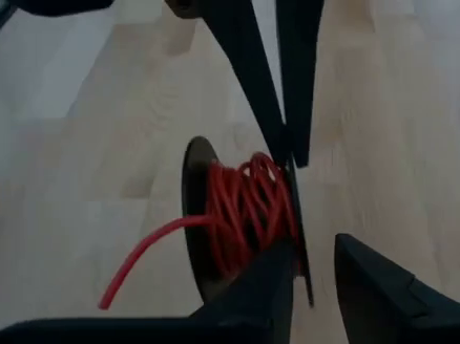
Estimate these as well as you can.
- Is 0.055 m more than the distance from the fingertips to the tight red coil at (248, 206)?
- Yes.
